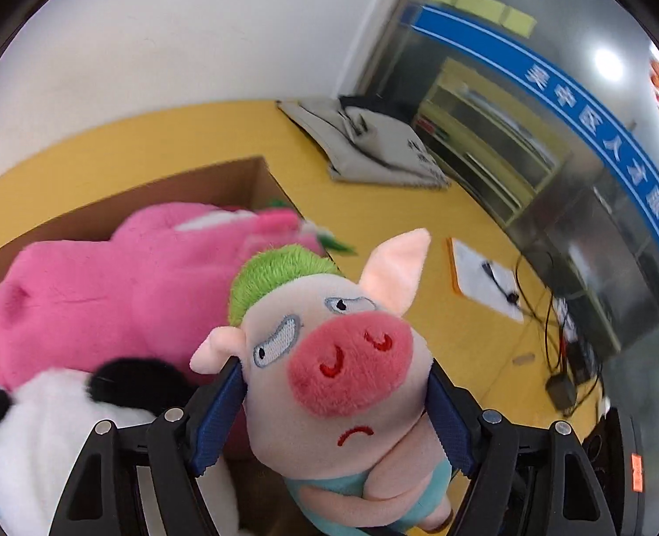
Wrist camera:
Using depth, how far is the spot at (377, 82) from the pink pig plush seen at (336, 362) (centimeters)? Format: JSON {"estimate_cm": 90.3}
Measure the straight-line distance from the cardboard box seen at (231, 182) to the folded grey cloth bag seen at (371, 146). Answer in centimeters. Format: JSON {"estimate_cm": 29.8}
Please estimate how far the yellow table seen at (380, 213) lies from the spot at (464, 458). Answer in centimeters. Format: JSON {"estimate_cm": 39.9}
Between the spot at (377, 82) and the white paper seen at (486, 279), which is at greater depth? Format: JSON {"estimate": "spot at (377, 82)"}
Could you check if the cardboard box seen at (231, 182) is closer to the camera than 17 cm? Format: JSON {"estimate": false}
How far away does the pink pig plush seen at (336, 362) sit from the point where this was shot (centimeters)? Format: JSON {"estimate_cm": 8.2}
Which one is closer to the lens, the yellow table seen at (380, 213) or the spot at (215, 111), in this image? Format: JSON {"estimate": "yellow table seen at (380, 213)"}
